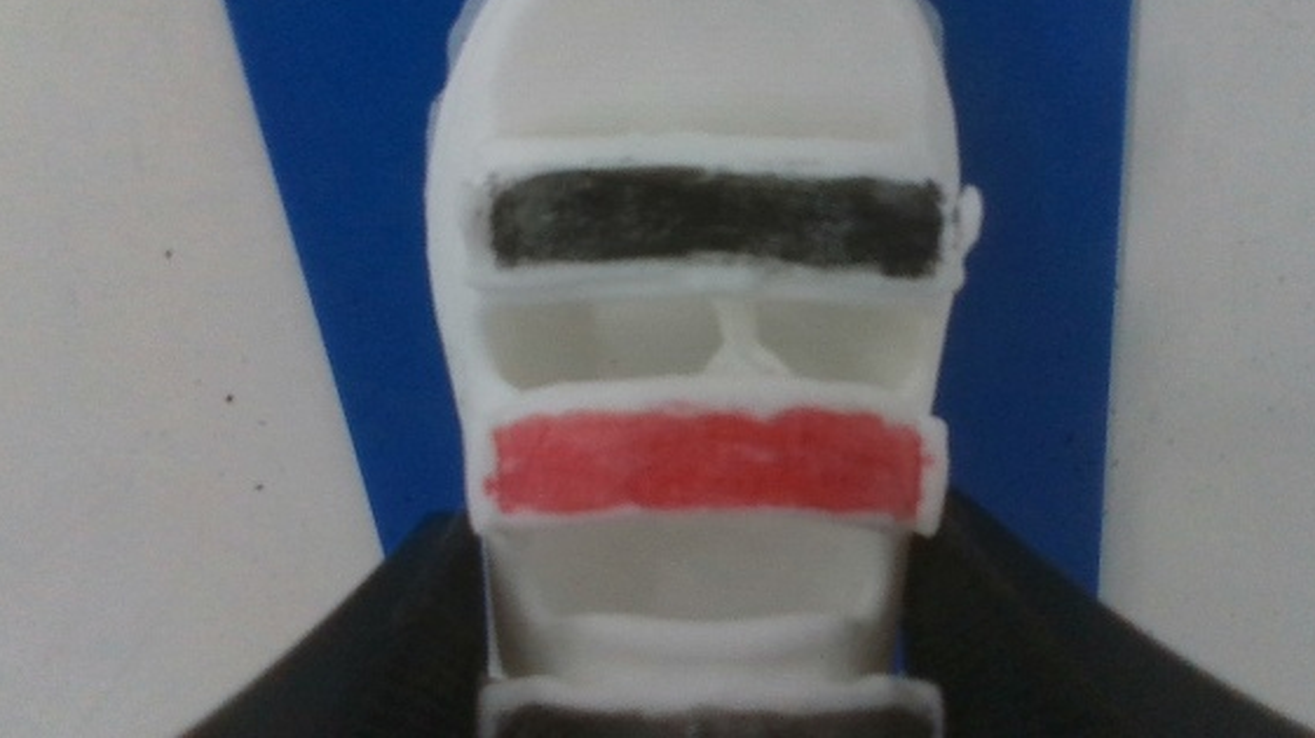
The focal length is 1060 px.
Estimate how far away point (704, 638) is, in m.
0.092
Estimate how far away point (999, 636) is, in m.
0.093
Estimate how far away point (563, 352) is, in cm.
9.4
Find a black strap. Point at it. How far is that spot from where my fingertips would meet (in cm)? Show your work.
Where the fingertips would meet: at (705, 593), depth ~ 11.9 cm
Black strap: at (716, 219), depth ~ 9.1 cm
Forward = object depth - fingertip depth = 9.1 - 11.9 = -2.8 cm
Right of the fingertips ~ 0.0 cm
Down from the fingertips ~ -4.0 cm
Total distance = sqrt(forward**2 + right**2 + down**2) = sqrt((-2.8)**2 + 0.0**2 + (-4.0)**2) = 4.9 cm
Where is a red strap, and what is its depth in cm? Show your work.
Location: (711, 465)
Edges: (495, 462), (927, 462)
Size in the image = 927 - 495 = 432 px
Actual size ~ 3.9 cm
Depth = focal length * actual size / size in the image = 1060 * 3.9 / 432 = 9.6 cm
